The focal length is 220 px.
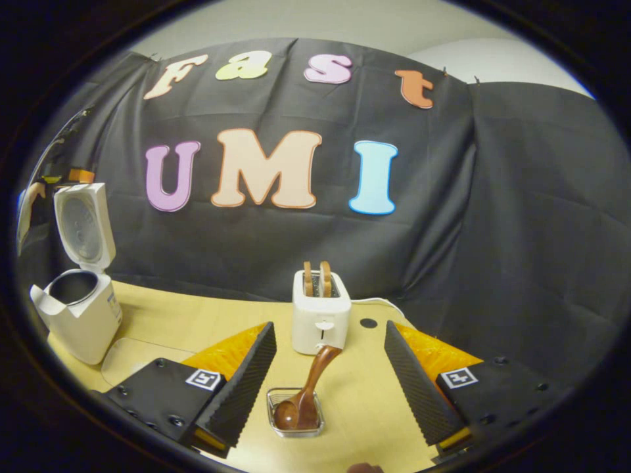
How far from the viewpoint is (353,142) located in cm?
68.4

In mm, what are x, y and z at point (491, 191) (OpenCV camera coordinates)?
(659, -201, 572)

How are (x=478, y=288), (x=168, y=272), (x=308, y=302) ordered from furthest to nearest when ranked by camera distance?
(x=168, y=272), (x=478, y=288), (x=308, y=302)

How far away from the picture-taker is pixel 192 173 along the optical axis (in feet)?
2.112

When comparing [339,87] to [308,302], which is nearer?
[308,302]

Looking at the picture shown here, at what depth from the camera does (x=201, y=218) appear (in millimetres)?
690

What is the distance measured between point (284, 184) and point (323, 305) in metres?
0.483

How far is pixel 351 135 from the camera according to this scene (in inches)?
26.72

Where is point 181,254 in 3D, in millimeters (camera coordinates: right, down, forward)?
(-528, 75, 702)

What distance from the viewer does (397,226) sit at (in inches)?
28.13

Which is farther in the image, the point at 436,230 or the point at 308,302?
the point at 436,230

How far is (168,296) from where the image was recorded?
0.579m

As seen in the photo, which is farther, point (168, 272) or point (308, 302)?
point (168, 272)

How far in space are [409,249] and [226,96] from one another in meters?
0.978

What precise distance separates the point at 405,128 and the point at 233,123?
0.654 m

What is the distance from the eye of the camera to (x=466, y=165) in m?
0.667

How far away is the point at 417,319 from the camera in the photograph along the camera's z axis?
780 mm

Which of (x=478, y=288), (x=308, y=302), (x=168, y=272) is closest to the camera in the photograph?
(x=308, y=302)

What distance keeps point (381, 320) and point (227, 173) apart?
2.488ft

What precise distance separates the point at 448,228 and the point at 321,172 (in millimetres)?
544

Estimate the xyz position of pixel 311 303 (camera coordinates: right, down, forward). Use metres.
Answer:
(-0.009, 0.155, 0.409)

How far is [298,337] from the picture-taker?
412 mm

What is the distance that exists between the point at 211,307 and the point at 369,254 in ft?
1.892
